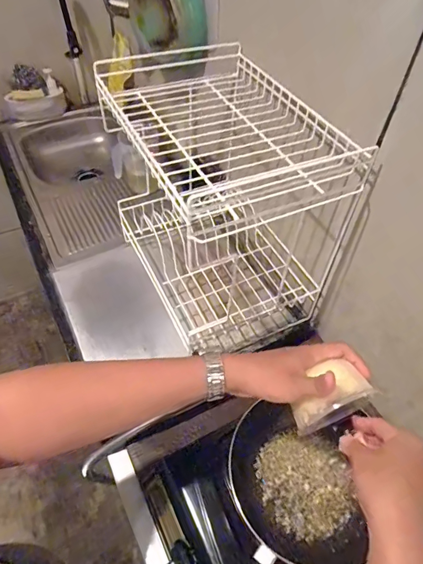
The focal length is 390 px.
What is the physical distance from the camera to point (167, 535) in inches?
24.46

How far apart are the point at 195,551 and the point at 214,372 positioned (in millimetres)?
338

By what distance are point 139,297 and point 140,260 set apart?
92 millimetres

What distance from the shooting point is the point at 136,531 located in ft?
2.323

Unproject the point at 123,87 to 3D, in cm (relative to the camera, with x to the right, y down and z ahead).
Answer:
(-16.9, -37.3, 75.5)

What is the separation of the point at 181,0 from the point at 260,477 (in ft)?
3.129

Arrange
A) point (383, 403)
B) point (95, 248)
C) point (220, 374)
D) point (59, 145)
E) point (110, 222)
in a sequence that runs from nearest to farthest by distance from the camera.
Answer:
point (220, 374)
point (383, 403)
point (95, 248)
point (110, 222)
point (59, 145)

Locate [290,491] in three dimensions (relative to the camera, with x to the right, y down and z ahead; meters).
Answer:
(0.122, 0.323, 0.606)

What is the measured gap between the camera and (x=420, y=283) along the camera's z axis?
26.64 inches

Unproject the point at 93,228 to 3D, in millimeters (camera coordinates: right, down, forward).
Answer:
(-378, -173, 1261)

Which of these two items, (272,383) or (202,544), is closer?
(272,383)

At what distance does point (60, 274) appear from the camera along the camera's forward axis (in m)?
0.948

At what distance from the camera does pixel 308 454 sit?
63.5cm

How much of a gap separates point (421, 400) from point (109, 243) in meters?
0.779

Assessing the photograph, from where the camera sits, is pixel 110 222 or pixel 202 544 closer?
pixel 202 544

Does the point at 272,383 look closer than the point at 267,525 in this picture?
Yes

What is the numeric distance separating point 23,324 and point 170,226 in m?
1.459

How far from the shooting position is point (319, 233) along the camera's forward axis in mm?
787

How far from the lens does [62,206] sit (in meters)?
1.219

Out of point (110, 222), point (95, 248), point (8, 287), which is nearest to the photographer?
point (95, 248)

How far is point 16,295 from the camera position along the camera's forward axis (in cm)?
201.9

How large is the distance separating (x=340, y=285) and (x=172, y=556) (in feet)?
1.796

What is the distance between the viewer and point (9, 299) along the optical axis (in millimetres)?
2009
